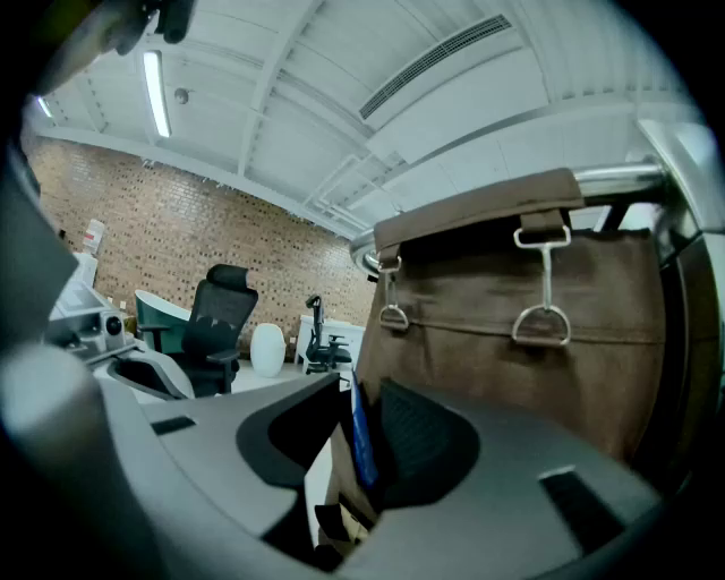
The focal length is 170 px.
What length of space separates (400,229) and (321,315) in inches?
81.11

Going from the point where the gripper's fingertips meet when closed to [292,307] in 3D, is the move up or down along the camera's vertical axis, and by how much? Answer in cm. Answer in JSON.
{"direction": "down", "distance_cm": 26.4}

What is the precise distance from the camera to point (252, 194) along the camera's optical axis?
2.247m

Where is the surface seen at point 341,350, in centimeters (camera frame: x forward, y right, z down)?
(218.8, -26.4, 82.8)

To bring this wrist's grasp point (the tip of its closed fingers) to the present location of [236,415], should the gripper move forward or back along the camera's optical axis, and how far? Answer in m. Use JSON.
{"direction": "back", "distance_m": 0.061}

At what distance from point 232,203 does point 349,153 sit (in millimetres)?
1886

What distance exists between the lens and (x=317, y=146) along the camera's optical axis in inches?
70.07

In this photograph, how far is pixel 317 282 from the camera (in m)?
3.004

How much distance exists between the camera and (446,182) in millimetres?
2040

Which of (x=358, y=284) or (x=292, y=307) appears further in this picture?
(x=358, y=284)

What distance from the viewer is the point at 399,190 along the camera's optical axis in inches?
94.15

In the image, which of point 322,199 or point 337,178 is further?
point 322,199

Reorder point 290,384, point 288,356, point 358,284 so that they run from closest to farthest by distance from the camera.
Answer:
point 290,384 → point 288,356 → point 358,284

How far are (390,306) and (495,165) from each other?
8.663ft

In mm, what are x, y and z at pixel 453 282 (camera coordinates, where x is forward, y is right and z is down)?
(114, 66, -4)

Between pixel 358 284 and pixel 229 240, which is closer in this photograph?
pixel 229 240

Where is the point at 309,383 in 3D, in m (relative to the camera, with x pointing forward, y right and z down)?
(0.084, -0.028, 0.052)

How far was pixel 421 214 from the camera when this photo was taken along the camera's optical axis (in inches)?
4.75

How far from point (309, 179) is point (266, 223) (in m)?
0.982

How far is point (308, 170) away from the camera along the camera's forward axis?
2.184 metres

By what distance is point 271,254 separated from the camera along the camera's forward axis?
2.501 m

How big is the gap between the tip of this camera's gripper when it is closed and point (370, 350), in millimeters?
74

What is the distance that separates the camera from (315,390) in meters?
0.080

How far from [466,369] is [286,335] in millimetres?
2927

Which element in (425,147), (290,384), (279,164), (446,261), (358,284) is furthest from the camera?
(358,284)

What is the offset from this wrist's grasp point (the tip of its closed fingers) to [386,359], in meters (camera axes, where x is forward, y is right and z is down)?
(0.046, 0.031, 0.014)

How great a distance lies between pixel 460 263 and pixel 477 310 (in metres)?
0.036
